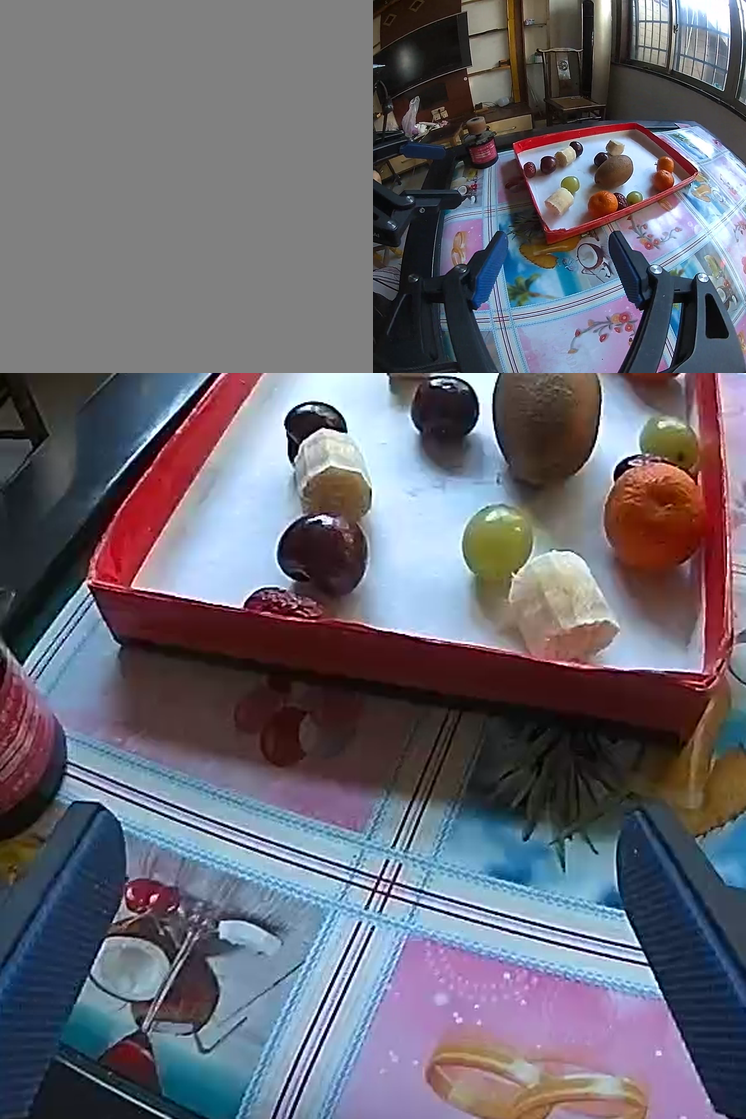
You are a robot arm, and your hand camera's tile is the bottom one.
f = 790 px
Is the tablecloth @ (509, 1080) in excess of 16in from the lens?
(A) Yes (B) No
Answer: (B)
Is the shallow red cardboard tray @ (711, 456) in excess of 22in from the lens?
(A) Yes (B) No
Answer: (B)
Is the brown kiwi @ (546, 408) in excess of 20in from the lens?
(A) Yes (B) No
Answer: (B)
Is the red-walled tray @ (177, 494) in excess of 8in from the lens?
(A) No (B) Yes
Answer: (B)
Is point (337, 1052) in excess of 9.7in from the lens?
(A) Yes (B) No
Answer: (B)
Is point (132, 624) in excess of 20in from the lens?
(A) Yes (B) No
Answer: (B)
